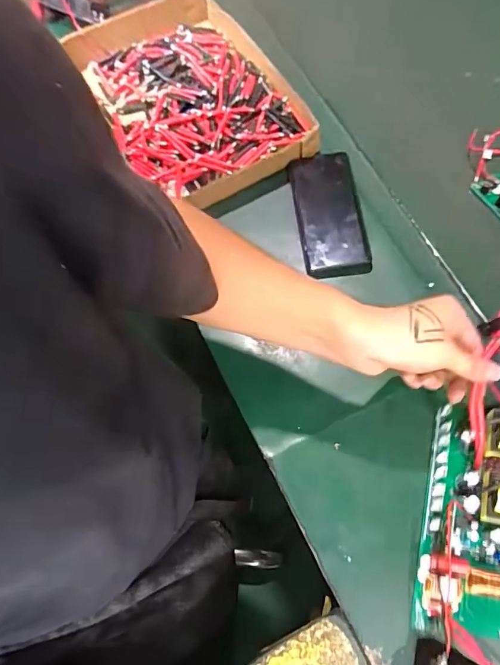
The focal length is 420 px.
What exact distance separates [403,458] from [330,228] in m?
0.283

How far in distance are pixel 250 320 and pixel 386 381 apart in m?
0.167

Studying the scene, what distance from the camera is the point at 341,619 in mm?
329

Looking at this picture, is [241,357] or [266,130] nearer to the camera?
[241,357]

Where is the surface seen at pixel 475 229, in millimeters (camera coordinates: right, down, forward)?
(339, -146, 612)

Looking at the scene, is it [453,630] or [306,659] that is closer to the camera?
[453,630]

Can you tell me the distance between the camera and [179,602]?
1.476ft

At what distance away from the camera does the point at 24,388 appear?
0.169 metres

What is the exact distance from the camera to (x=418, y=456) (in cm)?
38.4

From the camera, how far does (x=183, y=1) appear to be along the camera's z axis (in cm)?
71.6

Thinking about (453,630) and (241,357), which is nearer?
(453,630)

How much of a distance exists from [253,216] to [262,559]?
0.782m

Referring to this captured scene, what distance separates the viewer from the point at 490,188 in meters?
0.535

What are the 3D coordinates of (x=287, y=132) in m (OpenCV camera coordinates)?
(0.059, -0.241, 0.586)

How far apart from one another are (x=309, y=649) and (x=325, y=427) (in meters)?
0.203

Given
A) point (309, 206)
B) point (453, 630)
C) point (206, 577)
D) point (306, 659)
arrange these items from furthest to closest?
point (309, 206) → point (206, 577) → point (306, 659) → point (453, 630)

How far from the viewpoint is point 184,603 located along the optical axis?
0.450 m

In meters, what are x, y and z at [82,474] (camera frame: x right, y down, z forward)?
(-0.076, 0.070, 0.209)

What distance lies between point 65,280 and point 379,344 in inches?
9.12

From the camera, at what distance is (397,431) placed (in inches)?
15.80

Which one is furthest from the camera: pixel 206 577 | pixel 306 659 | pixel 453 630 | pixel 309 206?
pixel 309 206

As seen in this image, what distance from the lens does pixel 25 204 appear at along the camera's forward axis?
15.7cm

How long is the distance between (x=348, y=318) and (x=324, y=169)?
295 millimetres
